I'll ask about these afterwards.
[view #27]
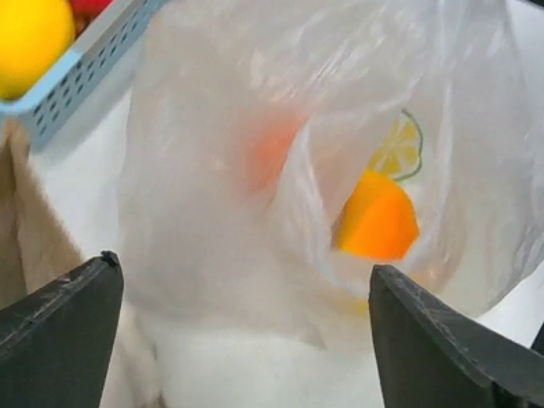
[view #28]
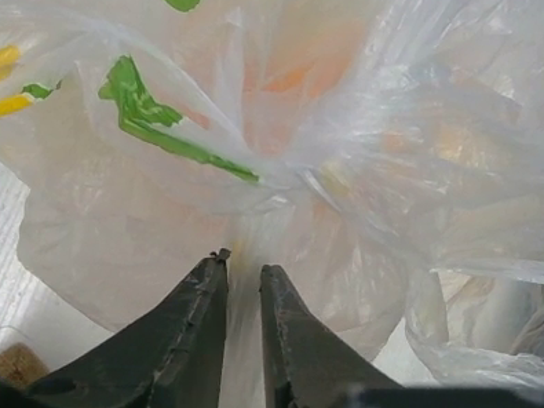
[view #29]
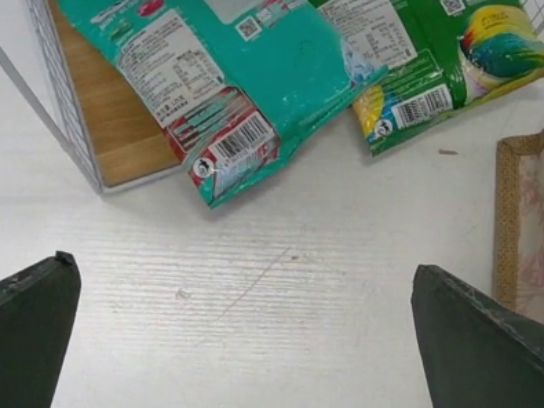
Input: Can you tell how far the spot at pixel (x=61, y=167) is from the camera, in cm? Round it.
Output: 38 centimeters
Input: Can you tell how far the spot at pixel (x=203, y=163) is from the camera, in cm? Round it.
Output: 34 centimeters
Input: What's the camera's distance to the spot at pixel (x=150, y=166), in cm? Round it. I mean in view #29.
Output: 37 centimeters
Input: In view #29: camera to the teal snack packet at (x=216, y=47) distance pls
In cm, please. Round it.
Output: 36 centimeters
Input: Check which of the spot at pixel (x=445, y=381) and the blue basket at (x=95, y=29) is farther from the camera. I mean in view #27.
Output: the blue basket at (x=95, y=29)
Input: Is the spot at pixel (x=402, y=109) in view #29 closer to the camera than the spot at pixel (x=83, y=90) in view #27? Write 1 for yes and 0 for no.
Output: 1
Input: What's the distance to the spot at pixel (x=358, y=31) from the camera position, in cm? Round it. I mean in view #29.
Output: 38 centimeters
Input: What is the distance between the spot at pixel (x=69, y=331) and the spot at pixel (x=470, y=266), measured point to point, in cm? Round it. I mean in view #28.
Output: 25 centimeters
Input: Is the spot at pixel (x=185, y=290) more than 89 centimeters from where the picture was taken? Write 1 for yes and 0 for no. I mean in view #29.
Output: 0
